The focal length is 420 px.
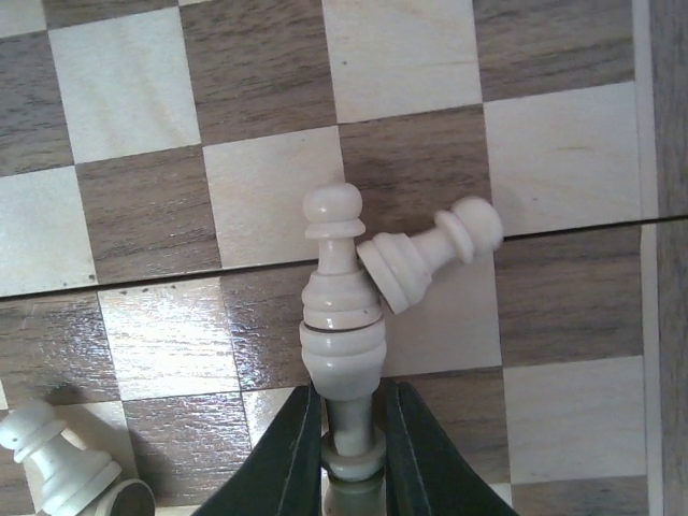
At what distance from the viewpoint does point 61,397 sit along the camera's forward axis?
0.104 metres

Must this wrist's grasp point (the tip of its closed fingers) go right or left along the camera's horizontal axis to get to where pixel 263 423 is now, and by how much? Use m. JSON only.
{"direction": "left", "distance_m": 0.021}

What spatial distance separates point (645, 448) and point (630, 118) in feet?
0.242

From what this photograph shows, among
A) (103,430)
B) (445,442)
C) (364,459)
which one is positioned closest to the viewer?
(445,442)

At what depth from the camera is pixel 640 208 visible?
0.289ft

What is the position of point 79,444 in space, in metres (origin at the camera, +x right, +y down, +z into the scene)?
(-0.066, 0.047, 0.106)

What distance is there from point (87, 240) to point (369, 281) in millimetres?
67

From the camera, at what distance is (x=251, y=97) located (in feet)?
0.298

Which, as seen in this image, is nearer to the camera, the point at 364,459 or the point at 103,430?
the point at 364,459

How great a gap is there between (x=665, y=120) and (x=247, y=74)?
8.8 cm

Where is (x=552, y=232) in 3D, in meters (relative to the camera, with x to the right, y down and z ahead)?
(0.046, -0.006, 0.091)

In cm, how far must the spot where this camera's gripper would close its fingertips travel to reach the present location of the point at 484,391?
3.1

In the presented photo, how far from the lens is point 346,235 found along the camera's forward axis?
0.263 feet

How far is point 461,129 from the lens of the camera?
0.089 m

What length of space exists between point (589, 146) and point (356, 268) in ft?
0.181

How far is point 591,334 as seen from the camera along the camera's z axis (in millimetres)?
92

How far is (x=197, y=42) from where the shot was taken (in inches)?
3.55

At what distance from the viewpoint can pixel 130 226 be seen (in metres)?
0.097

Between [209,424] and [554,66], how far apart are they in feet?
0.367

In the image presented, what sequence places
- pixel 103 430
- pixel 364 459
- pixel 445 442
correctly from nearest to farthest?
pixel 445 442 → pixel 364 459 → pixel 103 430

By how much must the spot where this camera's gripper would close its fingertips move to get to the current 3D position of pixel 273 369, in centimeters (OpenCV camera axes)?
(-1.8, -0.7, 0.4)

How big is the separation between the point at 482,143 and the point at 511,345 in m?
0.045

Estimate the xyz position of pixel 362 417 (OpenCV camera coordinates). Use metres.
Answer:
(0.005, 0.032, 0.084)

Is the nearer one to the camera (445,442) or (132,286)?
(445,442)

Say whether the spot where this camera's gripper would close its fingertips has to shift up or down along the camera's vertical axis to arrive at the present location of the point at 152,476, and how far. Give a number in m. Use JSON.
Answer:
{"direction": "down", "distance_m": 0.022}

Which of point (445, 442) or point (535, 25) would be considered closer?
point (445, 442)

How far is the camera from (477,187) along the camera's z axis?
3.54 inches
